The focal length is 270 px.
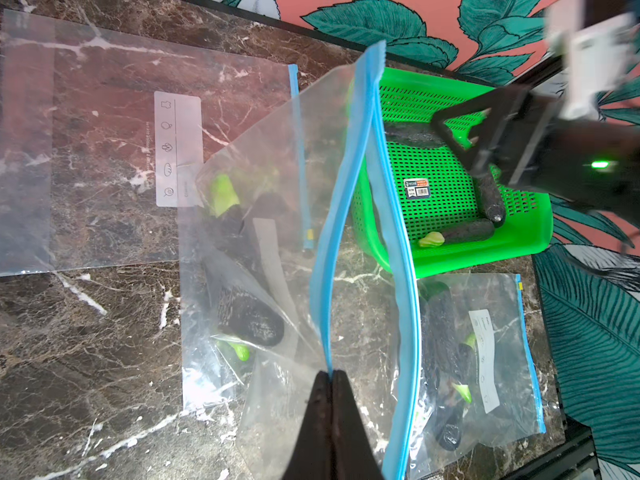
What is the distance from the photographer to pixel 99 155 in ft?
1.03

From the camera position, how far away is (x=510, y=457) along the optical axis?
468mm

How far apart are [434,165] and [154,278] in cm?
47.4

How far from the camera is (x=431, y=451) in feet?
1.24

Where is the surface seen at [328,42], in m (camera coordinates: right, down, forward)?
(0.015, -0.322, 0.459)

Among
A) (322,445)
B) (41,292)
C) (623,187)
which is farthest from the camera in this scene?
(41,292)

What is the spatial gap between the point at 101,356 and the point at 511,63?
886mm

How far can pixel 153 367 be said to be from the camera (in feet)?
1.00

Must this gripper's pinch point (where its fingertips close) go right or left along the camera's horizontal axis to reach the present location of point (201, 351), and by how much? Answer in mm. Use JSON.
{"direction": "left", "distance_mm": 141}

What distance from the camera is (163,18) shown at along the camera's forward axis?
36.0cm

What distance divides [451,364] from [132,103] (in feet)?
1.79

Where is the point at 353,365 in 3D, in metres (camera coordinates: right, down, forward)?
(0.049, 0.167, 0.385)

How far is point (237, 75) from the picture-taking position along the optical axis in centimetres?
38.6

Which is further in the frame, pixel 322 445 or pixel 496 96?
pixel 496 96

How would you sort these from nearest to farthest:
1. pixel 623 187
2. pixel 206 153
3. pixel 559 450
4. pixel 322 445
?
pixel 322 445
pixel 623 187
pixel 206 153
pixel 559 450

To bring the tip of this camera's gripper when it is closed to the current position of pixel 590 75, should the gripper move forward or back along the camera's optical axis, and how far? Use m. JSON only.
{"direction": "forward", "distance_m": 0.082}

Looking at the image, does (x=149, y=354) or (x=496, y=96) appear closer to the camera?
(x=496, y=96)

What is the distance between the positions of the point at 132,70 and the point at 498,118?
409 mm

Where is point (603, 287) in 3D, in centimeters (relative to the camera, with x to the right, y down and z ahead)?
(57.3, 9.0, 51.9)

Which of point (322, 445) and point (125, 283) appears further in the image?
point (125, 283)

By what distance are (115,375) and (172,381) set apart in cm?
5.4

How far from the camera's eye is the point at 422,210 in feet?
1.54

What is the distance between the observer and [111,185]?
1.028 feet

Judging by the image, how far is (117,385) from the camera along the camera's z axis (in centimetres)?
29.1

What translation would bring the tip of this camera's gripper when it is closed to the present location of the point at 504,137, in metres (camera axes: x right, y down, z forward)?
(0.142, -0.124, 0.108)

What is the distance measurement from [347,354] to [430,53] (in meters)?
0.58

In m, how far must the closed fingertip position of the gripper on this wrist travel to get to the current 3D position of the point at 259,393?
0.28
